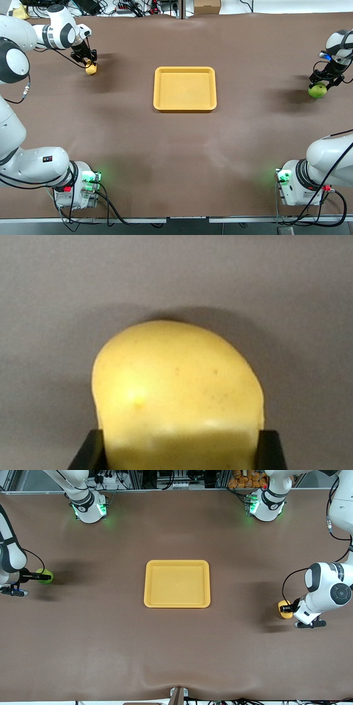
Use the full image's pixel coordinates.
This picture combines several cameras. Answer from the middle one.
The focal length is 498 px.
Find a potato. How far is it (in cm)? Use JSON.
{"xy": [177, 395], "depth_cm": 12.9}
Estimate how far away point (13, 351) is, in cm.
16.1
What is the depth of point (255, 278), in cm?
15.5
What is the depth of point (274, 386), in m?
0.165
